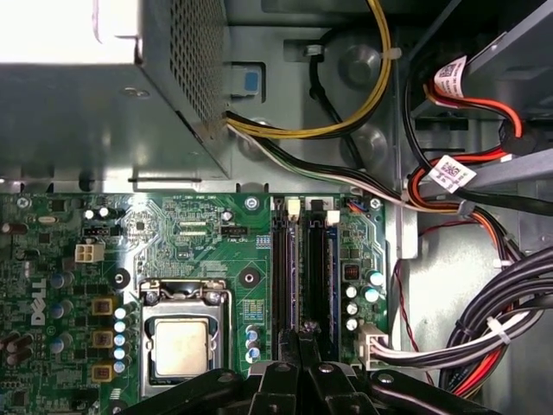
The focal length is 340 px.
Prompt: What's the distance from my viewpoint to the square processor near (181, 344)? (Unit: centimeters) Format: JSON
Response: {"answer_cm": 19.1}

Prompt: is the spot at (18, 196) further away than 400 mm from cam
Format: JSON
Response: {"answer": false}

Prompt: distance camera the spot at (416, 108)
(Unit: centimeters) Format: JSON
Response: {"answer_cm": 20.2}

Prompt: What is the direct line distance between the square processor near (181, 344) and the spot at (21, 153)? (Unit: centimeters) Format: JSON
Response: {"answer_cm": 12.3}

